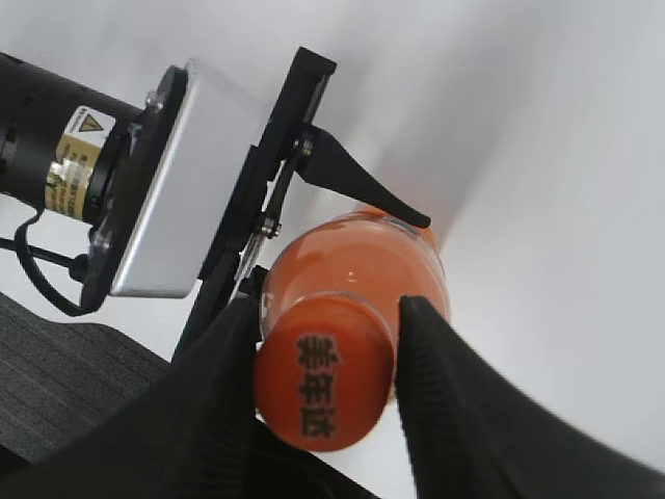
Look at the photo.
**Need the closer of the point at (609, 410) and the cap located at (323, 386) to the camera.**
The cap located at (323, 386).

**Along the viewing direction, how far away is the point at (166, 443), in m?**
0.067m.

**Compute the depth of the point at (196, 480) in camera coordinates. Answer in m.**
0.067m.

